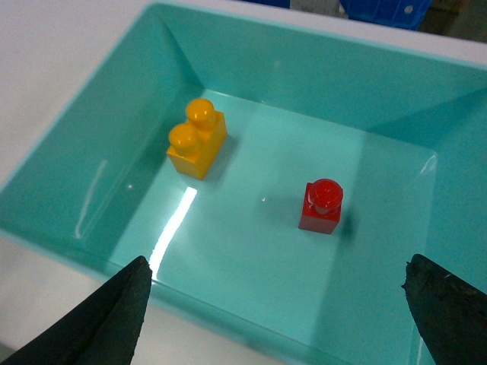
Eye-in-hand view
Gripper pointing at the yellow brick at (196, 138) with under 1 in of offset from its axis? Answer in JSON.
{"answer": false}
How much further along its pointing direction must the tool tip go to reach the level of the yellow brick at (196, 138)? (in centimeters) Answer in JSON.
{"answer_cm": 17.5}
